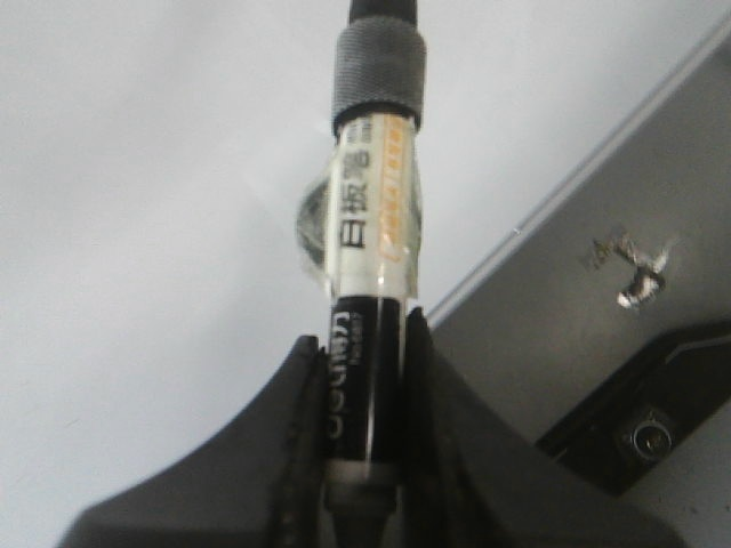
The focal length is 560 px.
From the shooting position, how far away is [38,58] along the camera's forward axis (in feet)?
0.67

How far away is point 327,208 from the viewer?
118 mm

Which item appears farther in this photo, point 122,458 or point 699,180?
point 699,180

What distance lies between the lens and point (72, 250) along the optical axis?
0.823ft

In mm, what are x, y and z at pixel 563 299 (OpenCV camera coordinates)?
(364, 94, 1038)

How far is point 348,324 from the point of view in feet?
0.35

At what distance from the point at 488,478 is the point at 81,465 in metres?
0.33

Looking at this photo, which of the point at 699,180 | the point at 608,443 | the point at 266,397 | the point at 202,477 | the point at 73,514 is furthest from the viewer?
the point at 699,180

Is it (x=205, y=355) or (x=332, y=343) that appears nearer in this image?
(x=332, y=343)

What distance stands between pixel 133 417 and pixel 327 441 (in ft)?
0.85

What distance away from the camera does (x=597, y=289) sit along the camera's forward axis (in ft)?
3.37

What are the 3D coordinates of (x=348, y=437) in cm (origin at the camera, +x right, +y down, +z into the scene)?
(-0.3, 3.5, 10.3)

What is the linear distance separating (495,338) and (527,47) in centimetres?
81.9

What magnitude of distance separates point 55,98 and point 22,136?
2.0 centimetres

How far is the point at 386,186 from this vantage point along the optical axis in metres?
0.11

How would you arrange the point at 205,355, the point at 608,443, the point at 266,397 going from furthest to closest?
the point at 608,443 → the point at 205,355 → the point at 266,397

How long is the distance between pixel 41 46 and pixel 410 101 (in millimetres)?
159

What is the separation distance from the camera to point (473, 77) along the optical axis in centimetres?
29.6

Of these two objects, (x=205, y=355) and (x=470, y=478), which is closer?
(x=470, y=478)

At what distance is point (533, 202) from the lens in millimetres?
385

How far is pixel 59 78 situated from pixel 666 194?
41.11 inches

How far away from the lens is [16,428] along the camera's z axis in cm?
29.0

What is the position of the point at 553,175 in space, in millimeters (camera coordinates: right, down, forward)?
(125, -49, 377)
